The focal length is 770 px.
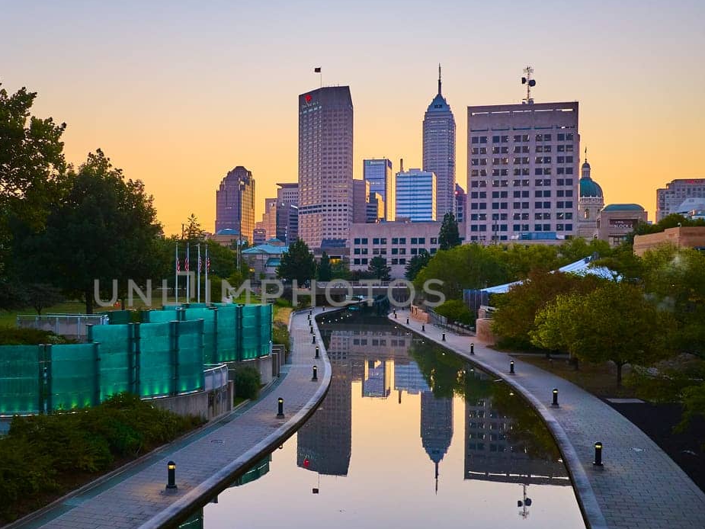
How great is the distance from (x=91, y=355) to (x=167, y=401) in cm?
333

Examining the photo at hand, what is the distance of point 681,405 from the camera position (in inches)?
1207

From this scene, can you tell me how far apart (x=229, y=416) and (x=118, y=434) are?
780 cm

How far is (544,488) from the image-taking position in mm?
20819

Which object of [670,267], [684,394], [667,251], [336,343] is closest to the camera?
[684,394]

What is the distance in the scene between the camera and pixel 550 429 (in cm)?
2674

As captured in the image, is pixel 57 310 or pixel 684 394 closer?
pixel 684 394

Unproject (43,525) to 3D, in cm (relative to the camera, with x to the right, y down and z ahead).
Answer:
(-608, 515, 1457)

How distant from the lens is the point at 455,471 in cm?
2255

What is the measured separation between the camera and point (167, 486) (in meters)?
17.4

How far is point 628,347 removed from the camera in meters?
34.1

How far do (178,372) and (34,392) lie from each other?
545cm

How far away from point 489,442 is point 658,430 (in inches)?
213

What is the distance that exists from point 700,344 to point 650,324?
13479 millimetres

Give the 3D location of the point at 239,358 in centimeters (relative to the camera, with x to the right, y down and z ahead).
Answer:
(-498, 415, 3369)

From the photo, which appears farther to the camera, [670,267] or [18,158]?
[670,267]

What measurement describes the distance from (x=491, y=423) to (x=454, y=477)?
8.07m

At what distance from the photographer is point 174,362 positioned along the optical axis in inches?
976

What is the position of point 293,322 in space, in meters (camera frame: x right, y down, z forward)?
(-6.06, 5.89, 78.79)

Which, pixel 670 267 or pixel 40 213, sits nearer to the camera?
pixel 40 213

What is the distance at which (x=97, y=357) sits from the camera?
865 inches

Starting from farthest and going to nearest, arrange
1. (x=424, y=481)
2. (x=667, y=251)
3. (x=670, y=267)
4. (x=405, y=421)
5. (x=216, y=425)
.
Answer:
1. (x=667, y=251)
2. (x=670, y=267)
3. (x=405, y=421)
4. (x=216, y=425)
5. (x=424, y=481)

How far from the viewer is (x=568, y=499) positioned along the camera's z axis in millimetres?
19851
